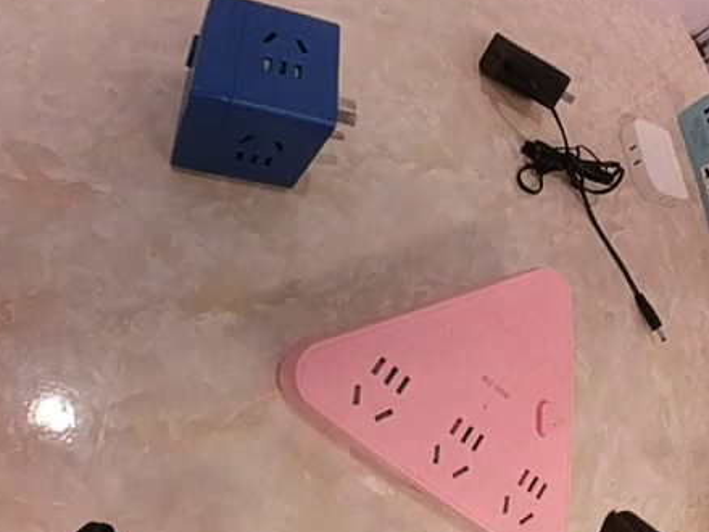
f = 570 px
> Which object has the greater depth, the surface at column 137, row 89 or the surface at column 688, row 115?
the surface at column 688, row 115
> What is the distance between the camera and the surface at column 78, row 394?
19.9 centimeters
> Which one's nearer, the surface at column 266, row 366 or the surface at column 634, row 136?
the surface at column 266, row 366
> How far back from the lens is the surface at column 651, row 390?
32.8 centimeters
